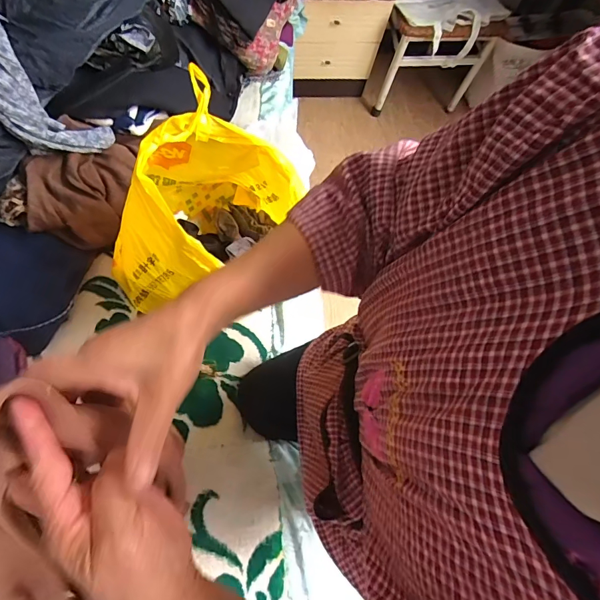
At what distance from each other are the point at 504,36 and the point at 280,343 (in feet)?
5.072

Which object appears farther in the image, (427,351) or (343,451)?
(343,451)

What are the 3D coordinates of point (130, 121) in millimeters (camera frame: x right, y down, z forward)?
(-366, -386, 796)

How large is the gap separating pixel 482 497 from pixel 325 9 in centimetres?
158.2

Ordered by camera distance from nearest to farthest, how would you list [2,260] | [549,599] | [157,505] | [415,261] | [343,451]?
[549,599] → [157,505] → [415,261] → [343,451] → [2,260]

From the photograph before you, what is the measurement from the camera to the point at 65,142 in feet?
2.339

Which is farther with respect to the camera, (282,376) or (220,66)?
(220,66)

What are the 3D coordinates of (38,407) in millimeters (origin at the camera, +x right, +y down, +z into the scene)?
(-167, 68, 245)

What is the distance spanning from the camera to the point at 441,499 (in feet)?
0.785

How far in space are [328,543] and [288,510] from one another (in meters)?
0.221

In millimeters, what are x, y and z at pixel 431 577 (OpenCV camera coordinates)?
(73, 156, 252)

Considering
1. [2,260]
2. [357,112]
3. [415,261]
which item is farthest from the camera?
[357,112]

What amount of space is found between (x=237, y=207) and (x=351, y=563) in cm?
66.3

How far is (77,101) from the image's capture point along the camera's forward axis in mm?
747

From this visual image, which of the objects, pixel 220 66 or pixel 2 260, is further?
pixel 220 66

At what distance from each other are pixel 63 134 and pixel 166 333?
2.206 ft

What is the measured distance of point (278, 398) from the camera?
0.768 metres

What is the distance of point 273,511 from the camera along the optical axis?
75.5 centimetres

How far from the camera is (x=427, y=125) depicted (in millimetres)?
1794

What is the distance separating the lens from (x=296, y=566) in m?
0.740

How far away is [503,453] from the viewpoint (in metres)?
0.203

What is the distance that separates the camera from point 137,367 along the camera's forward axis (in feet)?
0.834
